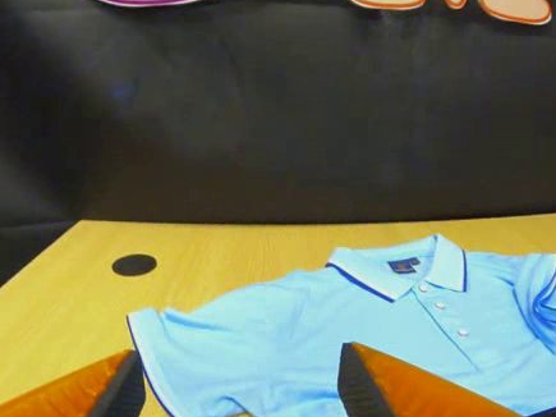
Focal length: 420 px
Operator: how far the wooden table seen at 41,310 from the light blue polo shirt seen at 450,348
I need it in millimeters. Return JSON.
Robot: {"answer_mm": 386}
Operator: how far the point at 215,180 from the point at 555,101
I need it in millimeters. Return JSON.
Robot: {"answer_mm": 530}
Operator: how far the point at 115,195 from the point at 309,210
I need it in millimeters. Return JSON.
Robot: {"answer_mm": 277}
Operator: how far the point at 381,40 from the point at 198,65
I need it in millimeters. Return JSON.
Robot: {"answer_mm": 238}
